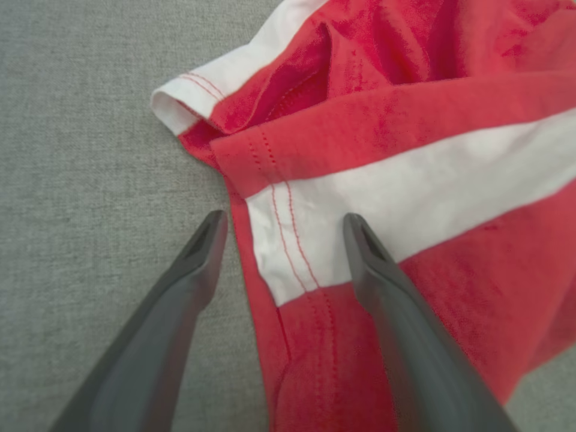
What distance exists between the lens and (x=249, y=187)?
108 millimetres

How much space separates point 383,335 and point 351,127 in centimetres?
6.6

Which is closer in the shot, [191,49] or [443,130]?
[443,130]

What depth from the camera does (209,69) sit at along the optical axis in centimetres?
11.1

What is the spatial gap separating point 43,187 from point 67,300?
4.2cm

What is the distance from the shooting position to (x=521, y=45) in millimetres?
151

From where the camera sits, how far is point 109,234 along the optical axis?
99 mm

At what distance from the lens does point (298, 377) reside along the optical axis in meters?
0.098

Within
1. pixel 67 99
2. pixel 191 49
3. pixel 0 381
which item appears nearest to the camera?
pixel 0 381

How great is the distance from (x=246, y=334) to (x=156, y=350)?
0.044m

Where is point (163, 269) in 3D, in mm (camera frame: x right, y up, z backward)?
(-43, -18, -100)

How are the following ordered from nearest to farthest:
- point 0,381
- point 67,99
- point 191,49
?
1. point 0,381
2. point 67,99
3. point 191,49

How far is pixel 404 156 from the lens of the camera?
0.103m

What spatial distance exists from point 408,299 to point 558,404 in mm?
123

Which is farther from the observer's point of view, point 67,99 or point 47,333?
point 67,99

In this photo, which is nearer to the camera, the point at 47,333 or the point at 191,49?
the point at 47,333

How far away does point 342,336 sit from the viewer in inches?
3.90

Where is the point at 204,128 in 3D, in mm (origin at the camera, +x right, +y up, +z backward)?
(-33, 35, -114)

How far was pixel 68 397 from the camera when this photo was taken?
0.271ft

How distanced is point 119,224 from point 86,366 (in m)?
0.046

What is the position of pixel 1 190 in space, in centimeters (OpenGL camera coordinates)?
(-10.0, 0.9, -9.4)

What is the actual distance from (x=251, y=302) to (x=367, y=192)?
0.185 ft

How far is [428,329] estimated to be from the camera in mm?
67
